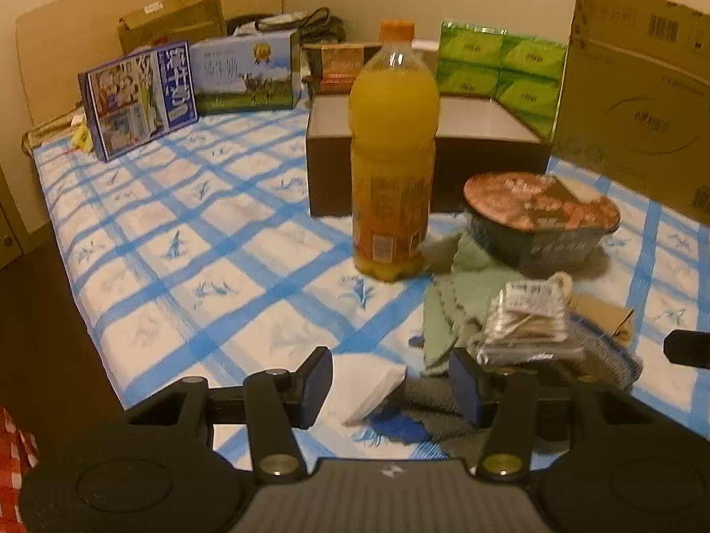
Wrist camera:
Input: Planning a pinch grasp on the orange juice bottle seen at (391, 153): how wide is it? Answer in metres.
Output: 0.082 metres.
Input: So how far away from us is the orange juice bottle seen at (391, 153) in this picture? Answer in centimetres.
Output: 34.0 centimetres.
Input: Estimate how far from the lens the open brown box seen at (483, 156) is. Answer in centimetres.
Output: 48.8 centimetres.
